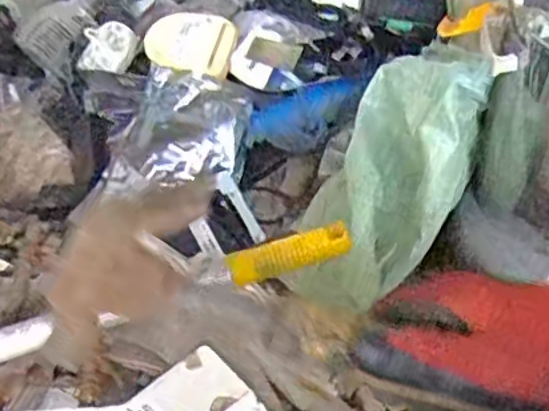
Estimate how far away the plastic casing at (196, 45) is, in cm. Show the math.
Edges: (146, 32), (233, 50)
True size ≈ 14.6 cm
Apparent size = √((233 − 146)² + (50 − 32)²) = 89 px
Focal length ≈ 750 px
Depth = focal length × true size / apparent size = 750 × 14.6 / 89 = 123.0 cm
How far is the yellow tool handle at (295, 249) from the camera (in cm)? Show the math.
Edges: (228, 272), (350, 235)
True size ≈ 10.6 cm
Apparent size = √((350 − 228)² + (272 − 235)²) = 127 px
Depth = focal length × true size / apparent size = 750 × 10.6 / 127 = 62.6 cm
